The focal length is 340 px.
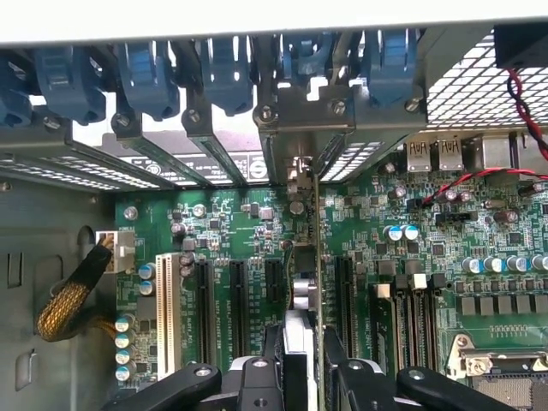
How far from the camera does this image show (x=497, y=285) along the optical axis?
7.75 inches

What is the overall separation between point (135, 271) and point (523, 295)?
227 millimetres

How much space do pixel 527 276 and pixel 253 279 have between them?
0.533 feet

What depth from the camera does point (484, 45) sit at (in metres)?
0.093

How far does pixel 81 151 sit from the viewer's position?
4.23 inches

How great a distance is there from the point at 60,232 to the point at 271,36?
14.5 cm

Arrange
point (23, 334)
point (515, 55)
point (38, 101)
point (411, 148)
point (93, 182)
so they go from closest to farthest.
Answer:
point (515, 55)
point (38, 101)
point (23, 334)
point (93, 182)
point (411, 148)

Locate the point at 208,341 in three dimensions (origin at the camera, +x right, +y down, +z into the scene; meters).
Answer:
(-0.038, 0.078, 0.198)

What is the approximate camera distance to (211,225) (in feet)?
0.666

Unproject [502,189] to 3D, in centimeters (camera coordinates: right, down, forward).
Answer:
(13.8, -1.2, 20.1)

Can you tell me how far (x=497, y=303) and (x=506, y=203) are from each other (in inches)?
2.34

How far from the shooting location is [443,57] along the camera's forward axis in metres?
0.097

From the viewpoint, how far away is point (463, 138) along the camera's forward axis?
183mm

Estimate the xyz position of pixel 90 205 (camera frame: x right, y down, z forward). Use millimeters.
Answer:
(-105, -2, 193)

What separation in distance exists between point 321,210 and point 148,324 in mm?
124

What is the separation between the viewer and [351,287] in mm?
193

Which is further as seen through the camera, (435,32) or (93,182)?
(93,182)

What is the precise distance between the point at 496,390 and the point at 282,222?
157mm

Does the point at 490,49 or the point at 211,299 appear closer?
the point at 490,49

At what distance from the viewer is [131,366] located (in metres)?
0.195

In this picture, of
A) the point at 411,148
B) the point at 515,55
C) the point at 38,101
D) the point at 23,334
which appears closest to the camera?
the point at 515,55

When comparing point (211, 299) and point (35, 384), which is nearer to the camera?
point (35, 384)

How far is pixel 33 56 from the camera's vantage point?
86 millimetres
